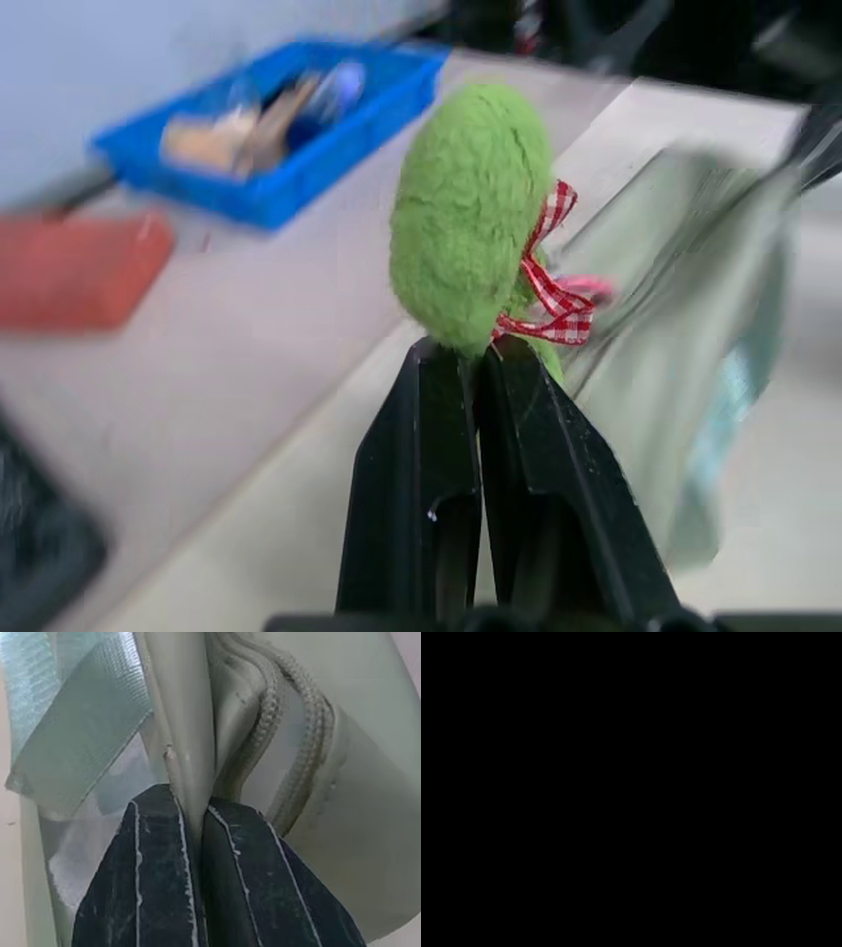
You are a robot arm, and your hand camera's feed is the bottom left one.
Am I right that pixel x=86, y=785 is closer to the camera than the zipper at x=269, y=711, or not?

No

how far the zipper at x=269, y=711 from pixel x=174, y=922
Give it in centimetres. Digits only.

4.3

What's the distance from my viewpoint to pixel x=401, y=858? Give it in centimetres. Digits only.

11.3

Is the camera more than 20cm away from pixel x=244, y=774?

No

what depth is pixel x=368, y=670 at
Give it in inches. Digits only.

4.4

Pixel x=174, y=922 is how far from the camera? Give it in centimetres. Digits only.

6.3

